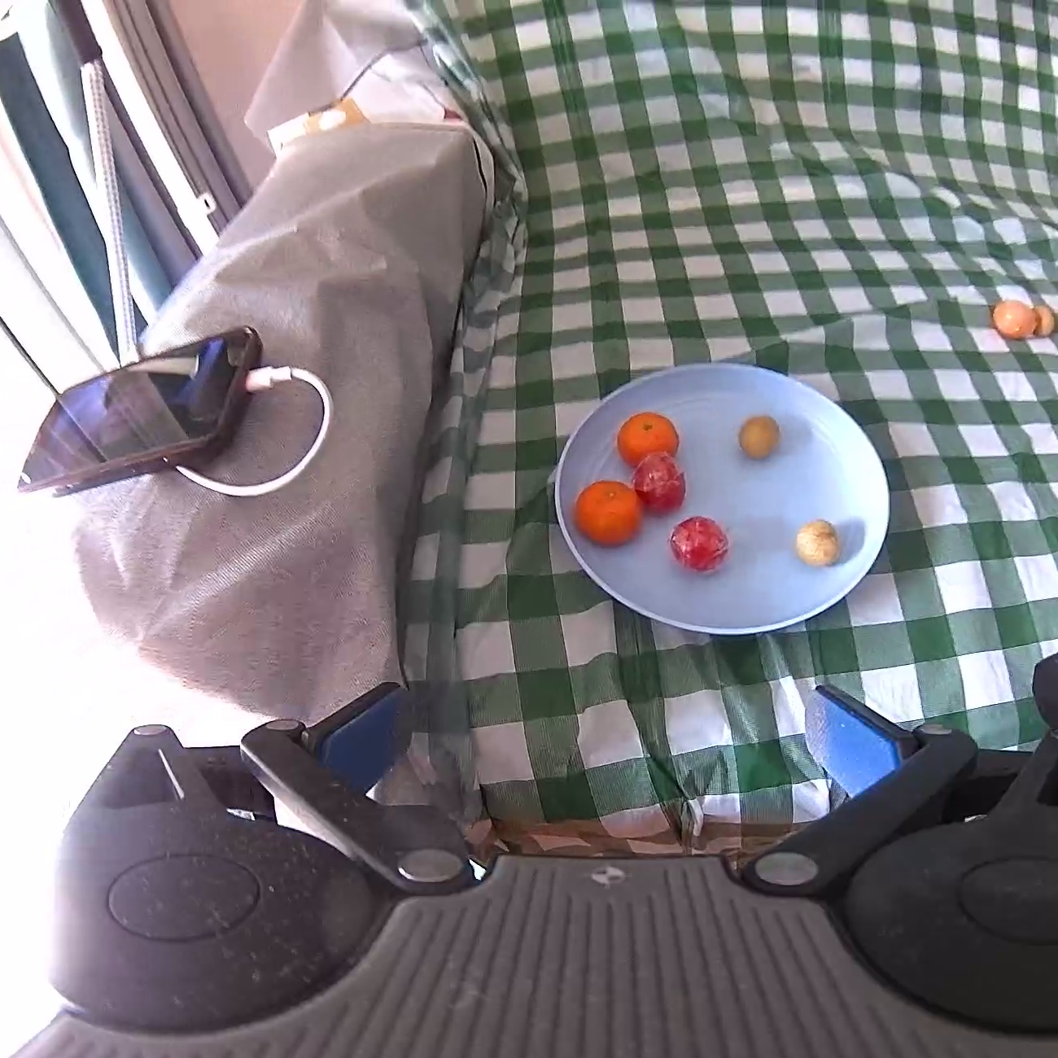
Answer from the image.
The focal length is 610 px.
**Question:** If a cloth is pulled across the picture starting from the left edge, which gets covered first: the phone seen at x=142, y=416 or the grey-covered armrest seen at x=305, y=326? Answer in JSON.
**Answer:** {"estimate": "the phone"}

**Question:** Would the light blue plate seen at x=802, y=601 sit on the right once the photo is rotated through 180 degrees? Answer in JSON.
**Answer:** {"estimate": "no"}

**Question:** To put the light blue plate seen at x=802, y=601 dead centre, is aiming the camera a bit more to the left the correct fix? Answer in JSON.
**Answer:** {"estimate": "no"}

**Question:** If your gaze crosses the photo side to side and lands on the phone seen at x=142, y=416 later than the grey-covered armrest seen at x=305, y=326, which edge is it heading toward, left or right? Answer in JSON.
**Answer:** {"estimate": "left"}

